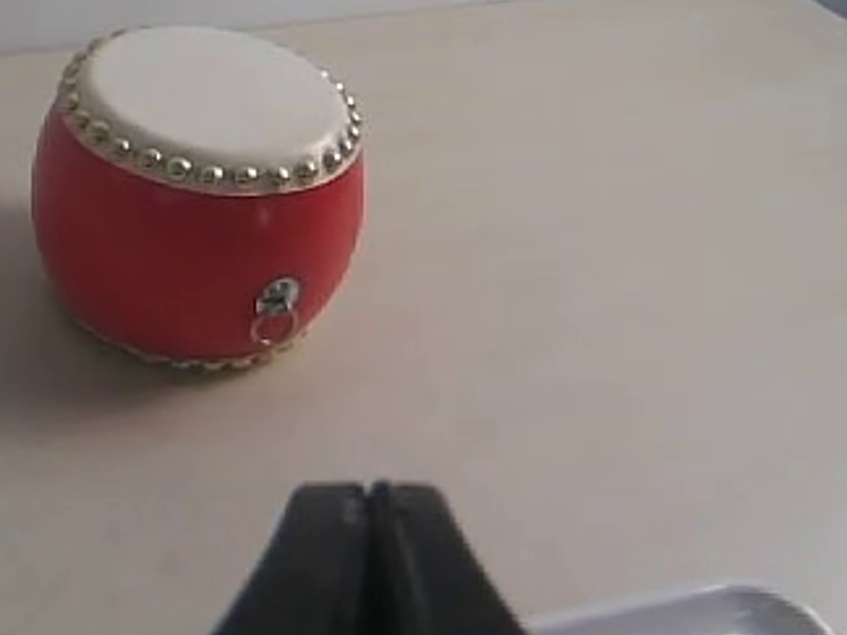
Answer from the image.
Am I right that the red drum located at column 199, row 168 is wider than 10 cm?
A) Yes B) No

A

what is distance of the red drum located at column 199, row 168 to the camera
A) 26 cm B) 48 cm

B

